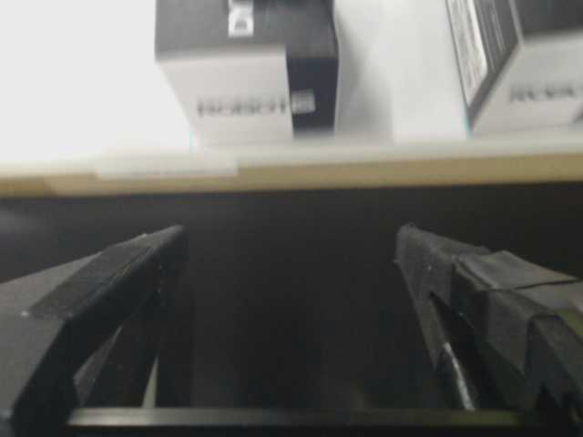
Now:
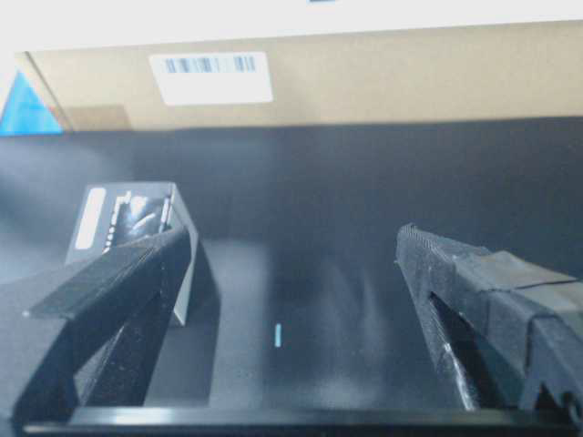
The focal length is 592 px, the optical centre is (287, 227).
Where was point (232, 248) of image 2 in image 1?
[202, 374]
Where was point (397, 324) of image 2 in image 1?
out of view
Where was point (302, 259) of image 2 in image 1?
[287, 388]
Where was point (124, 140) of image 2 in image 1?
[51, 210]
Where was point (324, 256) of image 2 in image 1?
[313, 382]
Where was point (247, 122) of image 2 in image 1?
[207, 187]
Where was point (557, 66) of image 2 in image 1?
out of view
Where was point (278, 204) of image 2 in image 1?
[253, 308]
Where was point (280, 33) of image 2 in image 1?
[252, 161]
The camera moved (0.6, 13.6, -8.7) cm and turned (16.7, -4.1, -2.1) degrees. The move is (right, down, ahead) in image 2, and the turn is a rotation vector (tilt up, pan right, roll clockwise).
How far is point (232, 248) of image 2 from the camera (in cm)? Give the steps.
In image 1: (202, 374)
Lens distortion: small
With the camera's turn undone = (202, 374) rotated by (-16.7, 4.1, 2.1) degrees = (228, 572)
Shift in y = 572 - 248 = 324 px
Pixels from centre = 572 - 227 = 345 px
Depth = (focal length * move down - pixels from centre * move ahead) / shift = (592 * 13.6 - 345 * (-8.7)) / 324 = (8051.2 - (-3001.5)) / 324 = 11052.7 / 324 = 34.1 cm
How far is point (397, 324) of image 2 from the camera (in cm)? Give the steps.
In image 1: out of view, so can't triangulate
Depth by eye ≈ 30.7 cm
